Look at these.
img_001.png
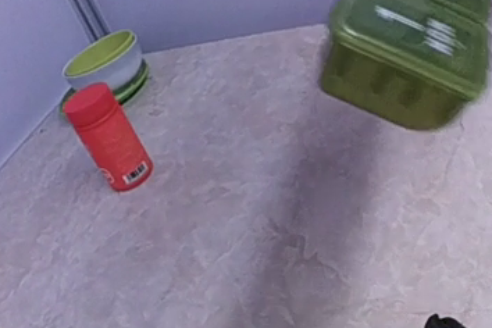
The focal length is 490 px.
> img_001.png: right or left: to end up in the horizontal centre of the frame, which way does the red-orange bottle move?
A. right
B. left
A
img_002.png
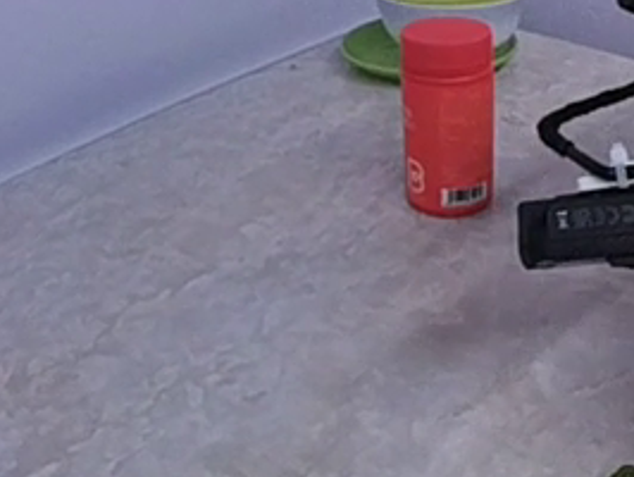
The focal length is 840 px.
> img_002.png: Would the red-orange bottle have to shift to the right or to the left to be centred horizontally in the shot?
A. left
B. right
A
